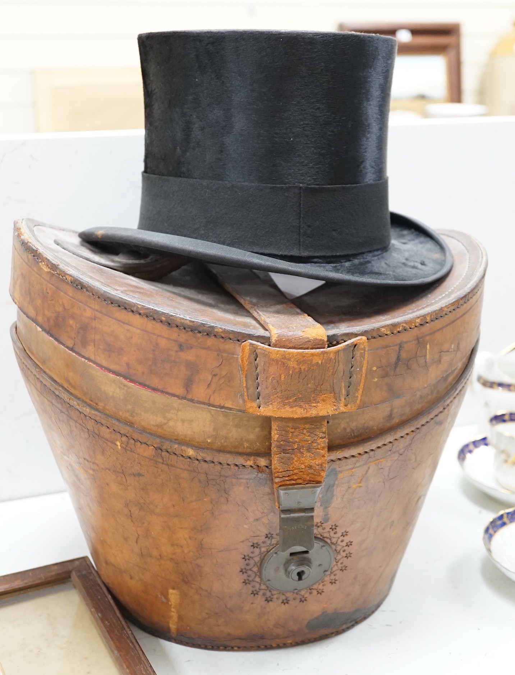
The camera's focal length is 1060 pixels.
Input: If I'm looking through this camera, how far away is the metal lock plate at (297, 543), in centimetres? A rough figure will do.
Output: Looks like 76 centimeters.
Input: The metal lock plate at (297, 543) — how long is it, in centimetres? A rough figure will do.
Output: I make the metal lock plate at (297, 543) about 8 centimeters.
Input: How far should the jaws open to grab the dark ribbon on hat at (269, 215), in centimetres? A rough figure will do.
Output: Best guess: 5 centimeters.
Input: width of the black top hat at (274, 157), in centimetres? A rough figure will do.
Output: Something like 27 centimeters.
